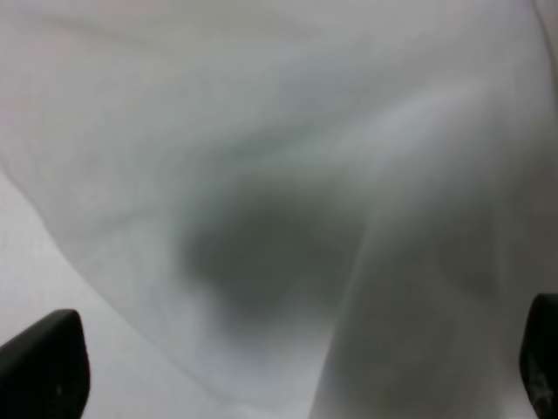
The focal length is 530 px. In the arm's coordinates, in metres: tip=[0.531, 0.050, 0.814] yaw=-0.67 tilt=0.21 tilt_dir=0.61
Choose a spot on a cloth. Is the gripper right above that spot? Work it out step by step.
Cloth: at (302, 189)
Where the gripper would land: (280, 251)
Offset right in the image ~ 0.008 m
Offset up in the image ~ 0.023 m
Image right, in the arm's axes = (cos(yaw), sin(yaw)) = (cos(-0.67), sin(-0.67)) = (0.784, -0.621)
Image up, in the arm's axes = (-sin(yaw), cos(yaw)) = (0.621, 0.784)
Move = offset right * image right + offset up * image up = 0.008 * (0.784, -0.621) + 0.023 * (0.621, 0.784) = (0.021, 0.013) m
Target = tip + move = (0.531, 0.050) + (0.021, 0.013) = (0.552, 0.063) m
Length of the move = sqrt(0.021**2 + 0.013**2) = 0.025 m
Lined up (within 0.02 m)? 0.025 >= 0.02, so no
